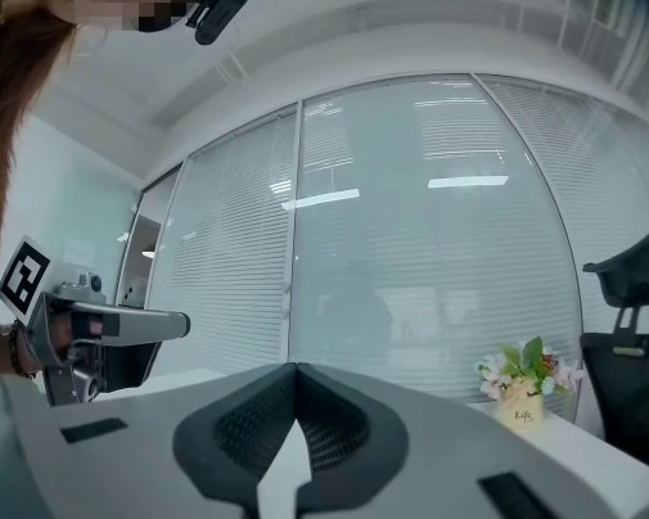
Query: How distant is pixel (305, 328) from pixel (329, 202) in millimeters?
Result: 494 millimetres
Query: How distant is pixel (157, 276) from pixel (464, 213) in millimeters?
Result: 1643 millimetres
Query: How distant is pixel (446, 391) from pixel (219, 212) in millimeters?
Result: 1264 millimetres
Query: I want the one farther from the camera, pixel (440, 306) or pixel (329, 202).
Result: pixel (329, 202)
